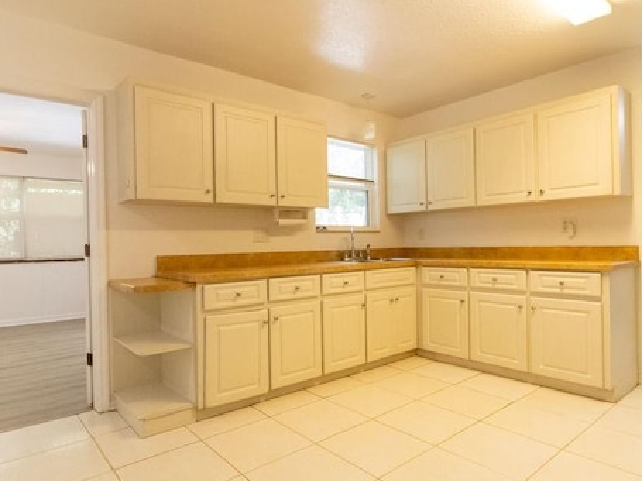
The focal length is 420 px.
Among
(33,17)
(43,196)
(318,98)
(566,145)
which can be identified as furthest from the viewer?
(43,196)

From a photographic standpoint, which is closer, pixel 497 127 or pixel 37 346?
pixel 497 127

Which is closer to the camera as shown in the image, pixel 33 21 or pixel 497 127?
pixel 33 21

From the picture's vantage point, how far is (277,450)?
2.19 metres

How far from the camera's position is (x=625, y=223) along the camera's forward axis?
3155mm

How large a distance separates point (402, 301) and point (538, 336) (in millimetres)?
1087

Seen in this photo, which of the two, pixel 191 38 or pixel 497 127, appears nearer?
pixel 191 38

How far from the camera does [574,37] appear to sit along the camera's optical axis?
295 centimetres

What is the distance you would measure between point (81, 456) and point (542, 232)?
3.64m

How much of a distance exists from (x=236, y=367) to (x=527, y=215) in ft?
9.02

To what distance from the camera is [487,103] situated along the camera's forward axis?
3.99m

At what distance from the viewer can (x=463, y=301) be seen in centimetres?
348

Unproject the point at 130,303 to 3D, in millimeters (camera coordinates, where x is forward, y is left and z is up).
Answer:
(2895, 1311, -439)

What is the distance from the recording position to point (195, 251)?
126 inches

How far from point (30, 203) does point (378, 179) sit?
16.7 ft

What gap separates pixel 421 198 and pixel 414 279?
86 cm

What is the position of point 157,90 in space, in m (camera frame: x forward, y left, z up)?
(2.73, 1.05, 0.95)

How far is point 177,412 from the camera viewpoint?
8.17ft

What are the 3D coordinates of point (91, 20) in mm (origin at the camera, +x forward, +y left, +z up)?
(2605, 1400, 1337)

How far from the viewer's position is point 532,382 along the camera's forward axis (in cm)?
310

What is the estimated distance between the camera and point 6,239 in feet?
19.5

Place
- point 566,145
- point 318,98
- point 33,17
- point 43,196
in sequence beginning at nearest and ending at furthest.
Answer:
point 33,17 → point 566,145 → point 318,98 → point 43,196

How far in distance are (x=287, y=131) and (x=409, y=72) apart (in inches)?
44.2
